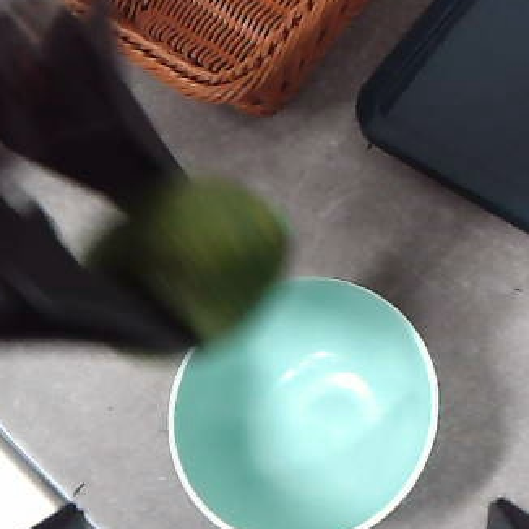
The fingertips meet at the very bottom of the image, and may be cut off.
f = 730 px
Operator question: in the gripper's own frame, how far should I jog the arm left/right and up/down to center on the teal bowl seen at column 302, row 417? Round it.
Right 1cm, down 9cm.
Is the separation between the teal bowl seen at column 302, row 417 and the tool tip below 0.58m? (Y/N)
Y.
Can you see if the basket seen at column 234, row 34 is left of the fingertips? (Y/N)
Y.
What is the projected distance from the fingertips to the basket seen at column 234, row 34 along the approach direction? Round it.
39cm.
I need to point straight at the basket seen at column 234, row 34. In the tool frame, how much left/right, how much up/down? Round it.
Left 3cm, up 9cm.
